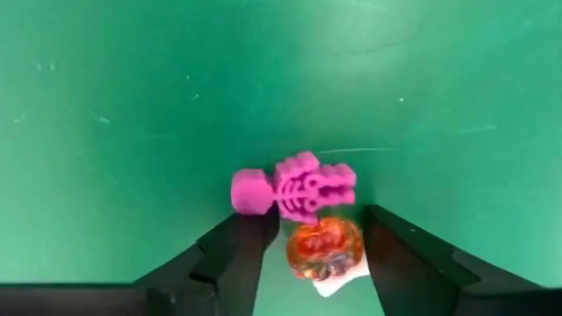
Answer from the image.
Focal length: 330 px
| distance camera to the spot at [146, 92] | 76 mm |
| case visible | 0 |
| the spot at [237, 122] depth estimate | 82 mm |
| the pink plastic skeleton trinket at [295, 188] ↔ the spot at [534, 52] distance | 70 mm |
